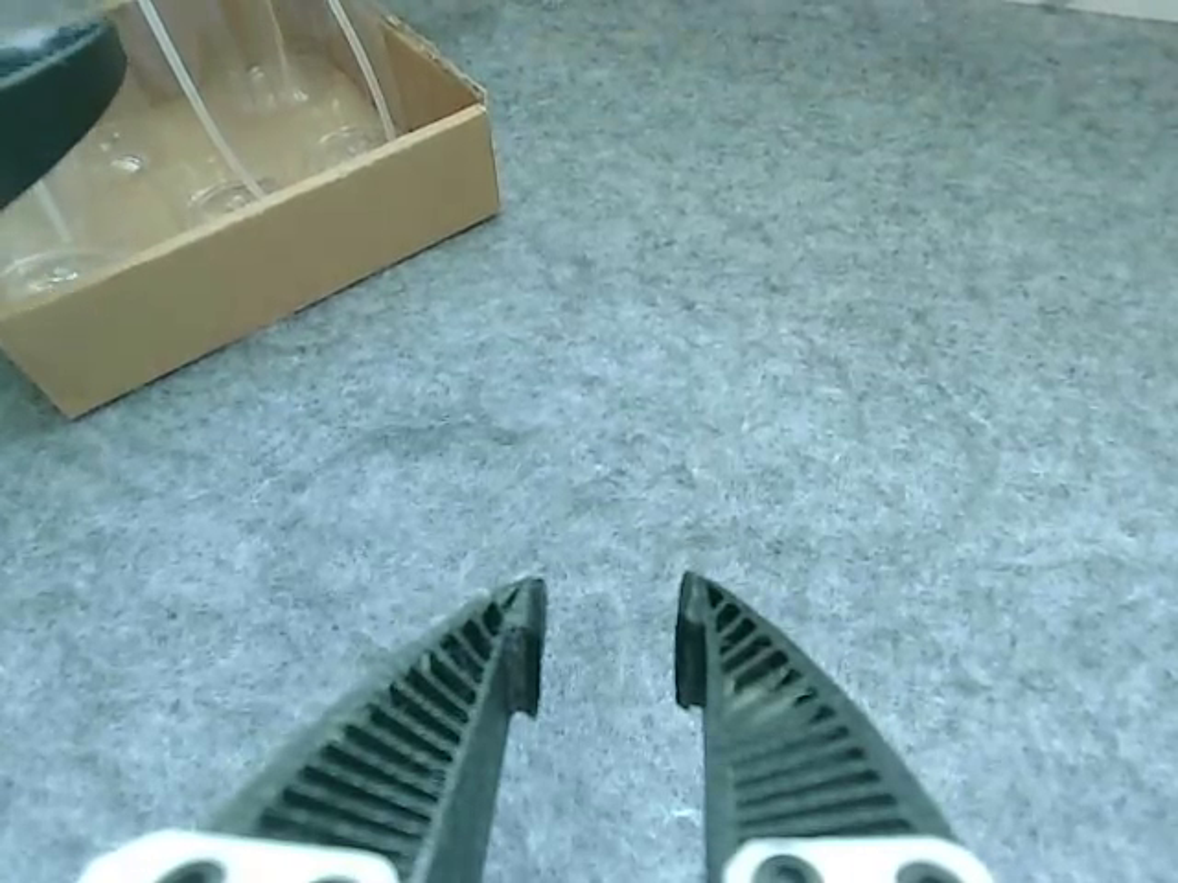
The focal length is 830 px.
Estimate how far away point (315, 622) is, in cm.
20.2
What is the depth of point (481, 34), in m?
0.363
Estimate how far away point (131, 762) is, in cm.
18.4
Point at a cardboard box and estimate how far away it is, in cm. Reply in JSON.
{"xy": [190, 295], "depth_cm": 23.6}
